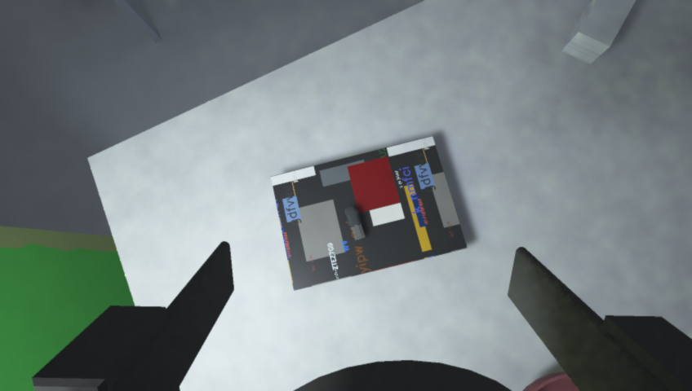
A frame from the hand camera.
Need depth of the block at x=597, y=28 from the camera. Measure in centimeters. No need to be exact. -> 39
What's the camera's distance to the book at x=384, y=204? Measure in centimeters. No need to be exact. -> 38
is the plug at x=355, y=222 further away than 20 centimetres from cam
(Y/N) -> Y
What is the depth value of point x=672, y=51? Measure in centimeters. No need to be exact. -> 42
